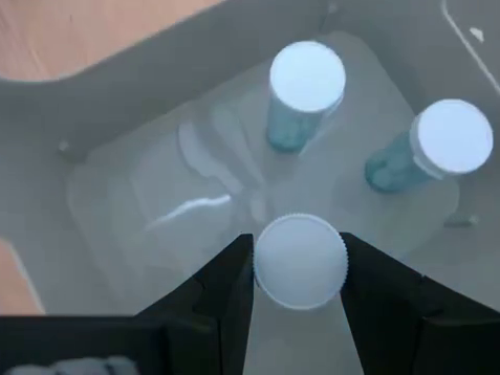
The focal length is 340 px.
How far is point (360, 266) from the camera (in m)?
0.083
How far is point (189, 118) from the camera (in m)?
0.176
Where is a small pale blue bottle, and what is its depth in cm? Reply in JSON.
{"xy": [441, 150], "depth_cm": 11.5}
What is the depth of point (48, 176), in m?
0.153
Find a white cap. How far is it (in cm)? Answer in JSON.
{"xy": [299, 248], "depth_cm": 10.0}
